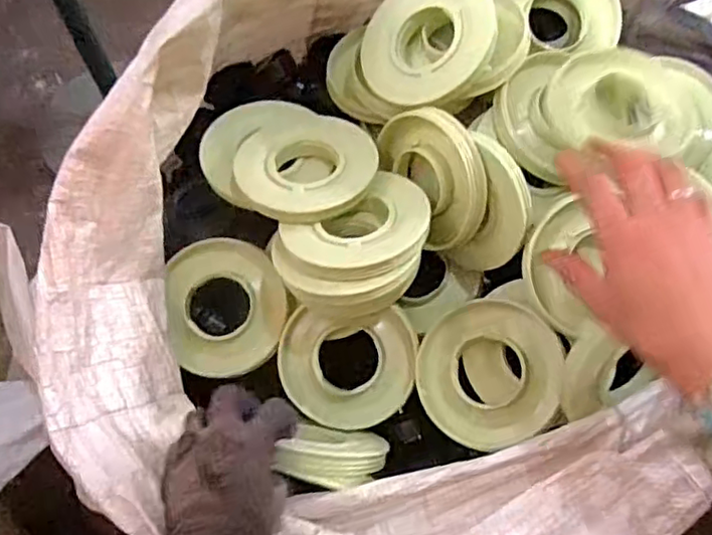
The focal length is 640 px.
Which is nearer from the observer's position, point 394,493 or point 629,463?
point 629,463

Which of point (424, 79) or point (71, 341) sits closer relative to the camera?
point (71, 341)

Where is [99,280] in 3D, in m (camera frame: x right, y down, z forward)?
(-0.223, 0.011, 0.559)

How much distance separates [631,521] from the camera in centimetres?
44.5

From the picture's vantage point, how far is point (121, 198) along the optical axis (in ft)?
1.729

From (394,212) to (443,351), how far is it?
0.137 metres

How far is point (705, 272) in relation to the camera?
0.377 metres

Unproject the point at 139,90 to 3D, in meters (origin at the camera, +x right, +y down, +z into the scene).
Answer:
(-0.168, -0.138, 0.497)

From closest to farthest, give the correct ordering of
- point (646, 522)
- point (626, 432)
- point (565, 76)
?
point (646, 522)
point (626, 432)
point (565, 76)

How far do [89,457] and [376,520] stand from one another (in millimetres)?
225

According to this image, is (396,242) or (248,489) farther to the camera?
(396,242)

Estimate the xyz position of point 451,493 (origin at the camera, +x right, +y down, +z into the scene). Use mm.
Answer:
(75, 179, 505)

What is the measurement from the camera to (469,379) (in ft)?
1.888

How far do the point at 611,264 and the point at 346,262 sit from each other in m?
0.219

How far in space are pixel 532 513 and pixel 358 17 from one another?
1.761 feet

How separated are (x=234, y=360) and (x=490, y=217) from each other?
27.3cm

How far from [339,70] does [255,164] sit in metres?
0.147

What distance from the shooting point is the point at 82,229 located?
0.524 metres

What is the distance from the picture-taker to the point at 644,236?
37.6cm

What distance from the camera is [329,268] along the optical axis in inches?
20.90

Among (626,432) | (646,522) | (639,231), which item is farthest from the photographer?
(626,432)

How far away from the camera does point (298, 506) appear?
1.647 feet

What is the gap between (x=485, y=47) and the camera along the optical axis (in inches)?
22.44
